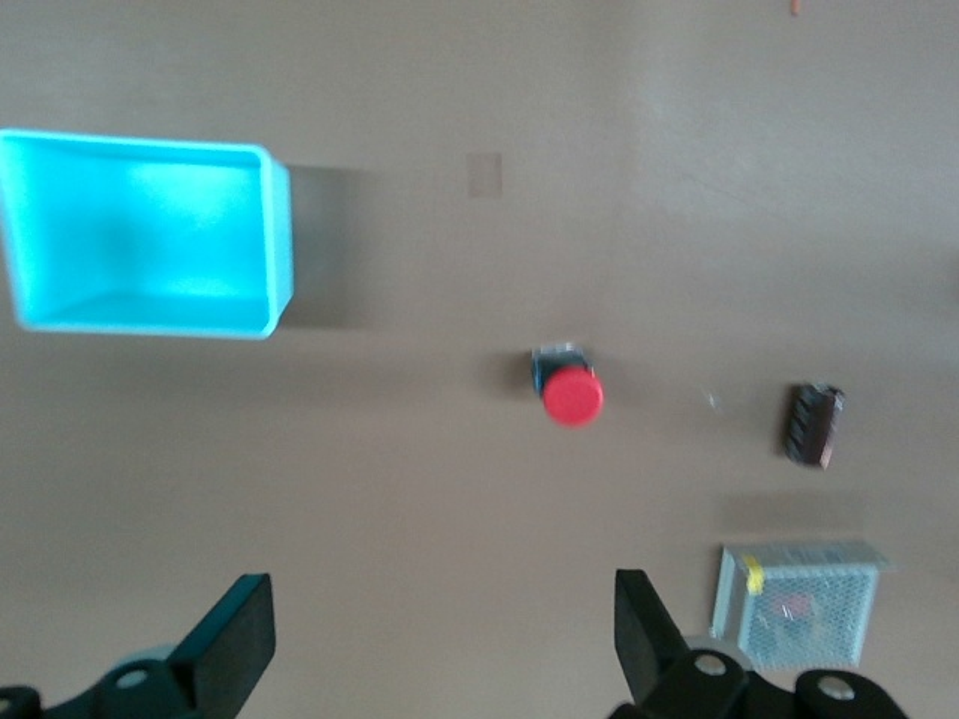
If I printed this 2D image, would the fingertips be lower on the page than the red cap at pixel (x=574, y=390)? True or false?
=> True.
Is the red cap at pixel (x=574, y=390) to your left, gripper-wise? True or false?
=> False.
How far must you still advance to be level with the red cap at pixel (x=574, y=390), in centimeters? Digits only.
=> 20.5
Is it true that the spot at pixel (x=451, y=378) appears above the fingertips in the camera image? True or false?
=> True.
